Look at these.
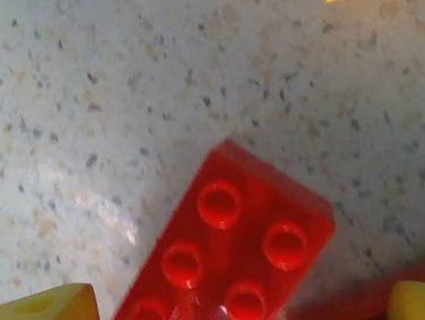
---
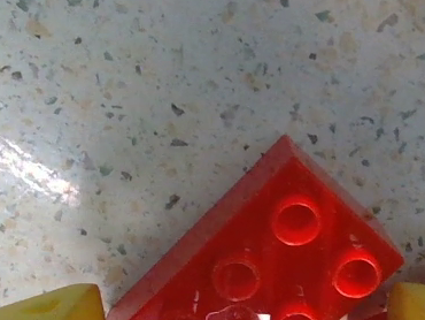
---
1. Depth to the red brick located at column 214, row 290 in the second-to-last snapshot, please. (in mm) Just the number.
100
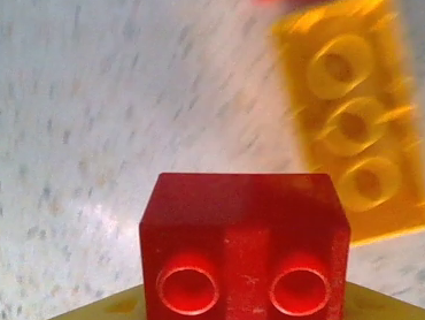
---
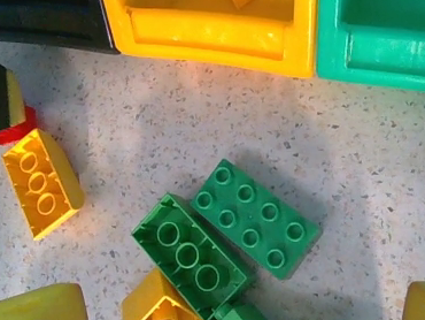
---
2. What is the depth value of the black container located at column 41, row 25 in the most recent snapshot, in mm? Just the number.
292
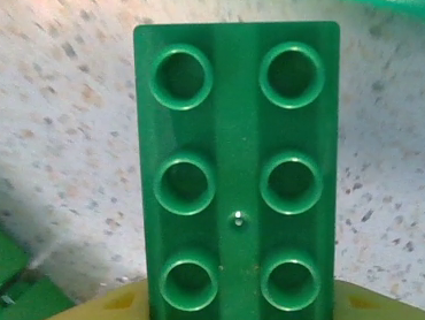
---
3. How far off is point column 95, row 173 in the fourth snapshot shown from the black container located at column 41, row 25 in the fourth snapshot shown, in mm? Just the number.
101
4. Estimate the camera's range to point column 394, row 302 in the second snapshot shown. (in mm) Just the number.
89
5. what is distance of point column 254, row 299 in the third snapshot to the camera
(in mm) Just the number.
70
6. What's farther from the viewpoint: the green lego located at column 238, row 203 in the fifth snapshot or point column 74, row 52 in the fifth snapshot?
point column 74, row 52 in the fifth snapshot
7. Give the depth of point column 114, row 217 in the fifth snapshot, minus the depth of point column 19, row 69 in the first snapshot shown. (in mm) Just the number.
37
